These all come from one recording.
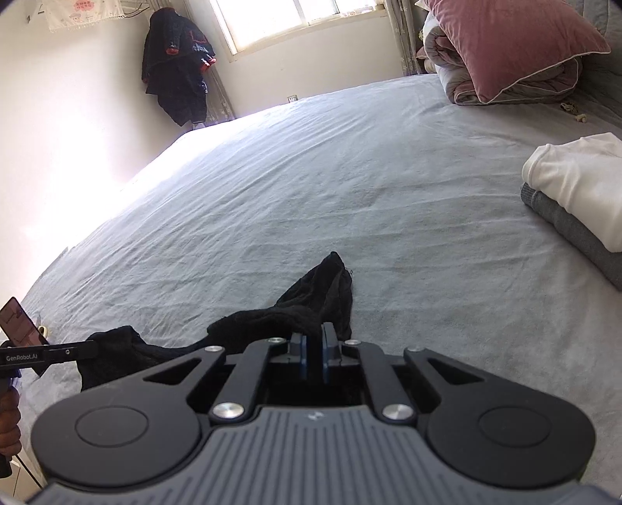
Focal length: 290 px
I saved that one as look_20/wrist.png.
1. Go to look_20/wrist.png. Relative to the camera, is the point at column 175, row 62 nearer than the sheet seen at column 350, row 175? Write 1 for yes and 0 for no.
0
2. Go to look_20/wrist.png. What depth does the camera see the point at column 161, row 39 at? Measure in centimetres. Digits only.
163
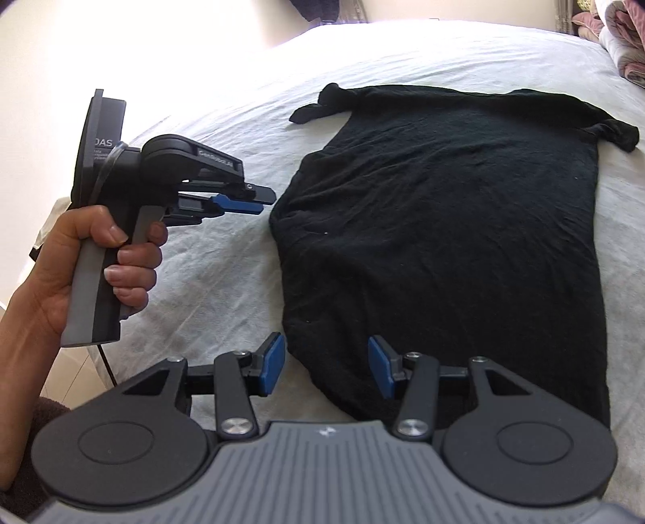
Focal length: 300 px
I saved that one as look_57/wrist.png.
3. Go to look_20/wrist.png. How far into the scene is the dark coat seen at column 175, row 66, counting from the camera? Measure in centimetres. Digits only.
177
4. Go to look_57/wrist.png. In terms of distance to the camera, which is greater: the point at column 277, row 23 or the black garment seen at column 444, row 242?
point at column 277, row 23
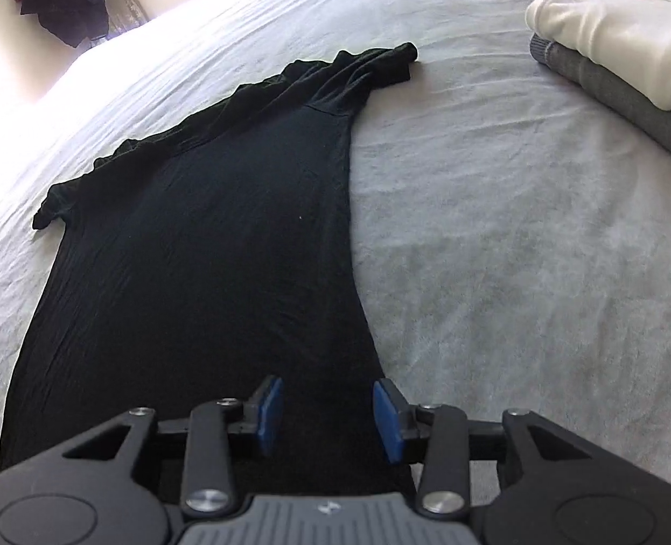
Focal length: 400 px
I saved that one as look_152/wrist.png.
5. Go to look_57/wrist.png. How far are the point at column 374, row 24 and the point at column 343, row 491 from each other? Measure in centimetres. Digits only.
168
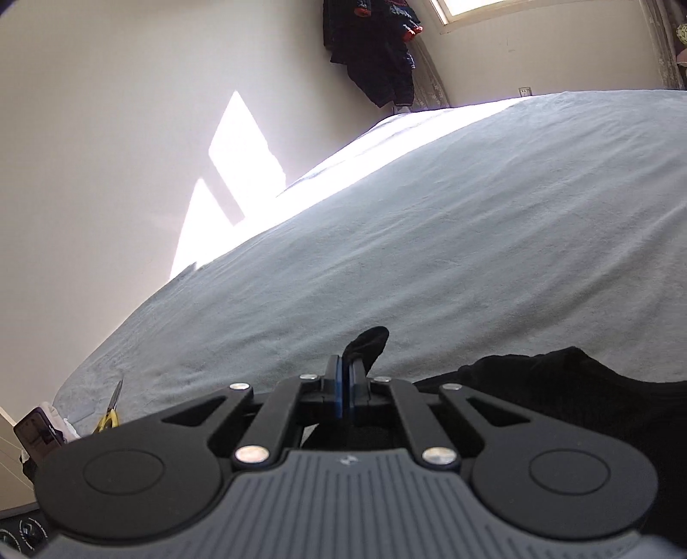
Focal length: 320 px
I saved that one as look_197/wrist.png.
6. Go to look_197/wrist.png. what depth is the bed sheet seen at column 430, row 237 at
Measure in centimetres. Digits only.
40
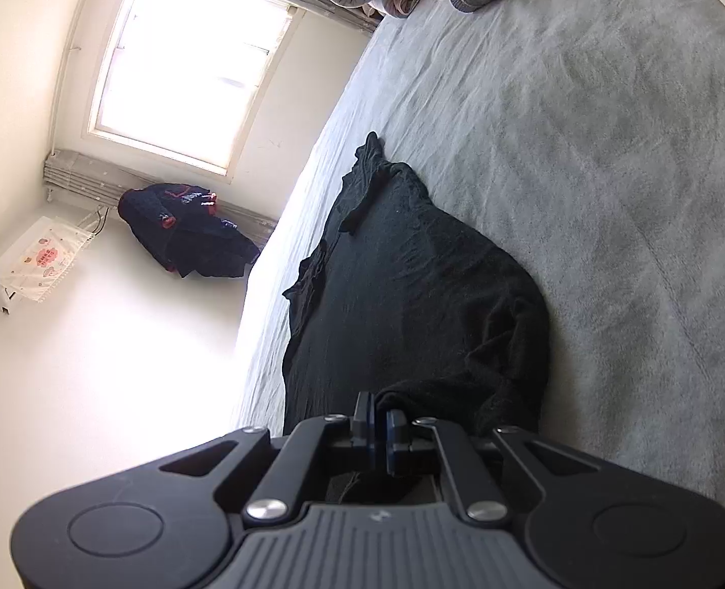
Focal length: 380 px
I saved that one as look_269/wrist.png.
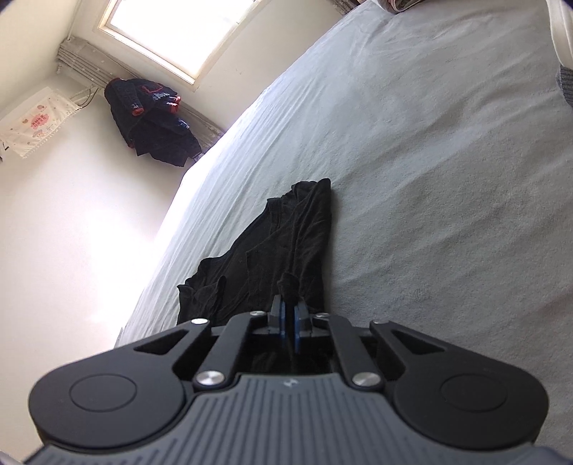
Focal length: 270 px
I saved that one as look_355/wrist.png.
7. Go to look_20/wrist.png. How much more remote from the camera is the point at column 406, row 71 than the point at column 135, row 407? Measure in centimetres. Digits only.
171
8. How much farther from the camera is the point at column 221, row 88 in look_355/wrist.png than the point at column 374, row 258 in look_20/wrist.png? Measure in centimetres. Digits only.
176
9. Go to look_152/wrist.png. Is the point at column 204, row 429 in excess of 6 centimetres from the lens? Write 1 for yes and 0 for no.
1
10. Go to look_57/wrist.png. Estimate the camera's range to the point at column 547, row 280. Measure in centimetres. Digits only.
18
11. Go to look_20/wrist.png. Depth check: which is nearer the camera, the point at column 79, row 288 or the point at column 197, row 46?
point at column 79, row 288
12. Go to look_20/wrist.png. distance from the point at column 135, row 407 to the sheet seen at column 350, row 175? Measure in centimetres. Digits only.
51
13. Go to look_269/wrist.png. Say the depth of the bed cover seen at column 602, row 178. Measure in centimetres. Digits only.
14
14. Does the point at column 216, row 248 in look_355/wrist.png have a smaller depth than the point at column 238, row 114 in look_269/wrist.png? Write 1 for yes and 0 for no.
1
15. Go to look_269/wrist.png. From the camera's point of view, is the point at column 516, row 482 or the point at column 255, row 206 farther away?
point at column 255, row 206
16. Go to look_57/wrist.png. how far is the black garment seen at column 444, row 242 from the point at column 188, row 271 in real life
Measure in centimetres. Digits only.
25
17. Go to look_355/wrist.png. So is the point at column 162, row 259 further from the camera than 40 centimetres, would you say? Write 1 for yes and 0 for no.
1
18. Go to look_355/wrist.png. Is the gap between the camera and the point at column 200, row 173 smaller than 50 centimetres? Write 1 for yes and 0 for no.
0
